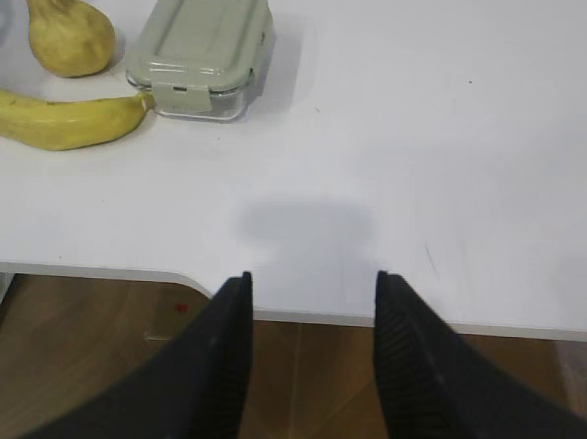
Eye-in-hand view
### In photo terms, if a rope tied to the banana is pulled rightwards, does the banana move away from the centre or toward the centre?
Toward the centre.

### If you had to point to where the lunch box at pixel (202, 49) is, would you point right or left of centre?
Left.

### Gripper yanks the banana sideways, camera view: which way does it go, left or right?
Right.

